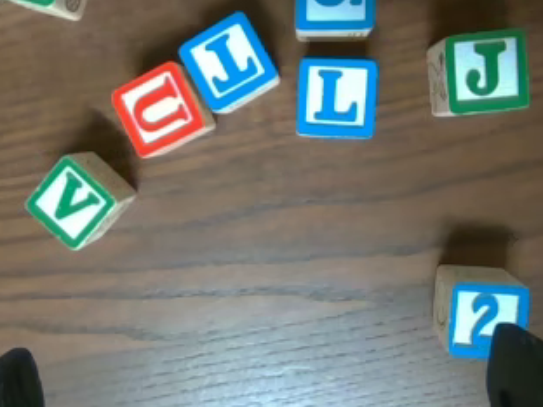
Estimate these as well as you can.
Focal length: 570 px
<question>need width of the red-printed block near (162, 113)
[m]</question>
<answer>~0.03 m</answer>
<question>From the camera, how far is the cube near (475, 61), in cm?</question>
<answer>~21 cm</answer>
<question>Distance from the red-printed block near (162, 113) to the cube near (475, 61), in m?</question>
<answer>~0.12 m</answer>
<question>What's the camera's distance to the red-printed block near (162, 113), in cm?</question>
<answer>~23 cm</answer>
